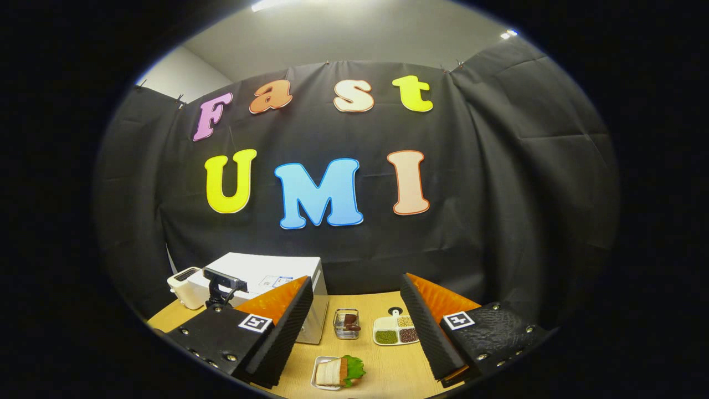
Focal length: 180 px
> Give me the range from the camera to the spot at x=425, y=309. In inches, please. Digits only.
3.2
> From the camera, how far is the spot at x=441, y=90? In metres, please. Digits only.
0.678
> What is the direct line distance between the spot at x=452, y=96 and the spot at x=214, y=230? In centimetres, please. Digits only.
137.9
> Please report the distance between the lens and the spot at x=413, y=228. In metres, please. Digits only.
0.696
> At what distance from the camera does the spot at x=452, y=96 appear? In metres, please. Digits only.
0.662
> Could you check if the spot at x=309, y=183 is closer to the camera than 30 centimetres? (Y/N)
N.
